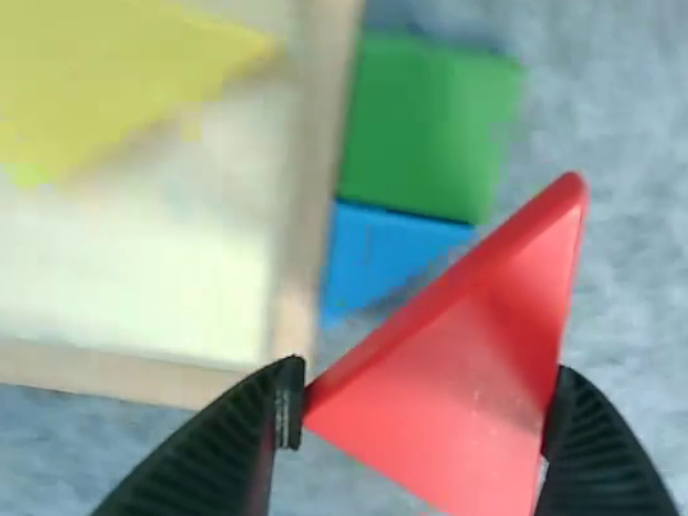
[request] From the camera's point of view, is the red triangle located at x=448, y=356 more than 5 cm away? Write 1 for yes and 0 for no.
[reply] 1
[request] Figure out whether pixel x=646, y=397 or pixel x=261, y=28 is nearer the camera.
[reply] pixel x=261, y=28
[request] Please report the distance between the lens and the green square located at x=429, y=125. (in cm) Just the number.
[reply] 12.4
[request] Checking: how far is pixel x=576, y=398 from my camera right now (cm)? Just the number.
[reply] 10.5
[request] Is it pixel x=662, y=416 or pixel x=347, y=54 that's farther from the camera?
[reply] pixel x=662, y=416
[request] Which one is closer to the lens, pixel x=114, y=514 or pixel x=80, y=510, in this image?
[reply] pixel x=114, y=514
